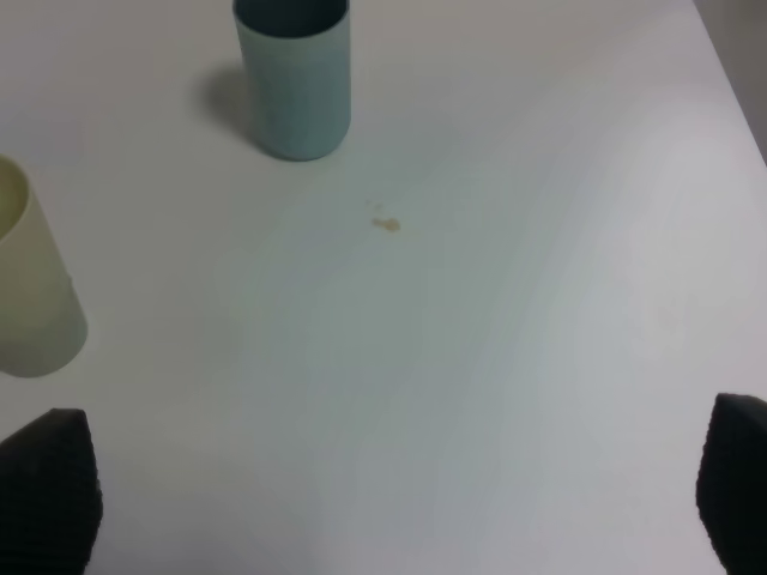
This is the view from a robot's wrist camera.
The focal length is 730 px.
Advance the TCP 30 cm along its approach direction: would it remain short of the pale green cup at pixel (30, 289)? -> No.
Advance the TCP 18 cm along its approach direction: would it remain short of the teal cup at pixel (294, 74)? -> Yes.
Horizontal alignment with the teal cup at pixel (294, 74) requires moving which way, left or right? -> left
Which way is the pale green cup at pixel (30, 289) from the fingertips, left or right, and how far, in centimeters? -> left by 16.1
